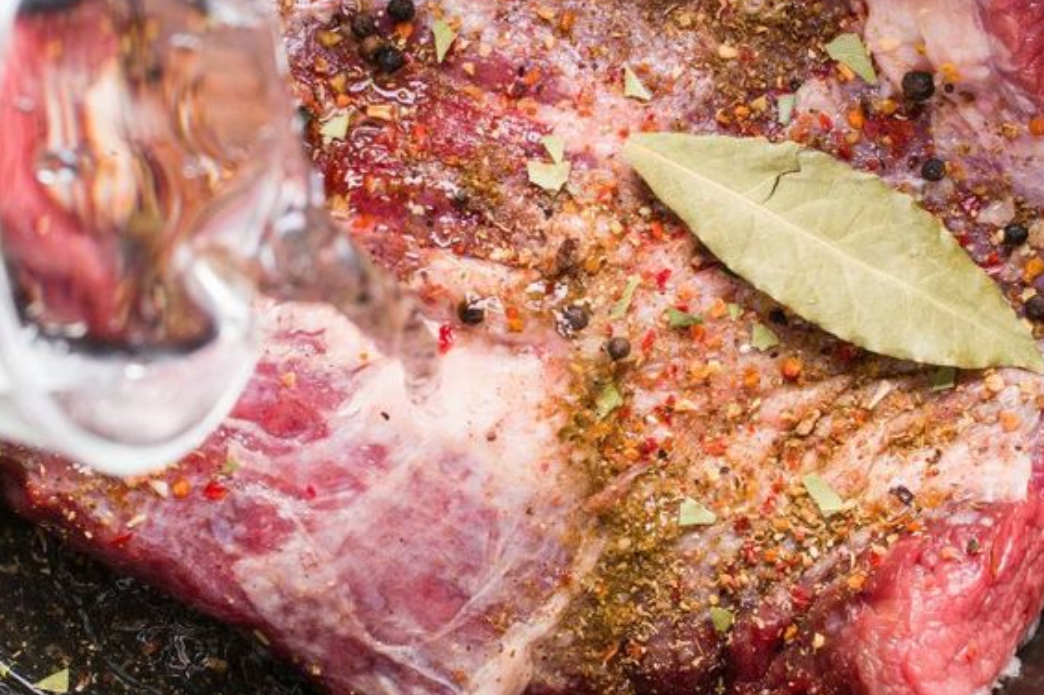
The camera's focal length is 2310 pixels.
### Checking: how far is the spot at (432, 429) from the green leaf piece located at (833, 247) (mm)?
Best guess: 81 mm.

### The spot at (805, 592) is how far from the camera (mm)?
The camera is 425 mm from the spot at (805, 592).

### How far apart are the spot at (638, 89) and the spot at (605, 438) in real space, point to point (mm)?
The distance is about 66 mm.

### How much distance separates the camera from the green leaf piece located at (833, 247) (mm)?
The camera is 423 mm from the green leaf piece located at (833, 247).

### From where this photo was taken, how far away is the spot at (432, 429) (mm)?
The spot at (432, 429) sits about 422 mm away.

